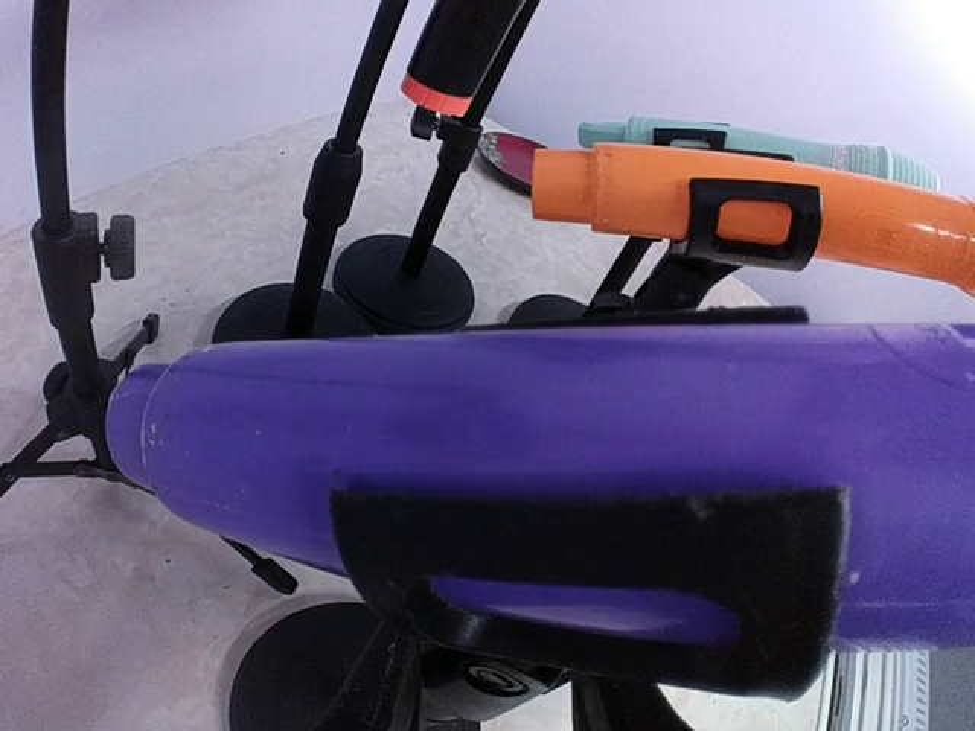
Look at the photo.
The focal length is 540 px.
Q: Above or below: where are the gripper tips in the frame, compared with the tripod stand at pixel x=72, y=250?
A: below
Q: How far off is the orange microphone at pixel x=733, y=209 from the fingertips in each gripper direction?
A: 7.6 cm right / 6.4 cm up / 9.7 cm forward
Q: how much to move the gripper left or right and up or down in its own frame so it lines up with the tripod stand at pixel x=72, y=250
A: 13.1 cm left / 6.2 cm up
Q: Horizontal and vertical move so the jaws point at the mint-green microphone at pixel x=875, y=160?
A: 21.8 cm right / 8.8 cm up
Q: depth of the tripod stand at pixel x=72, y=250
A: 13.0 cm
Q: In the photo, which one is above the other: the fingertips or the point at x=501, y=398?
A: the point at x=501, y=398
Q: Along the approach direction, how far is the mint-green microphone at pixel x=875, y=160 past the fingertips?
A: 19.8 cm
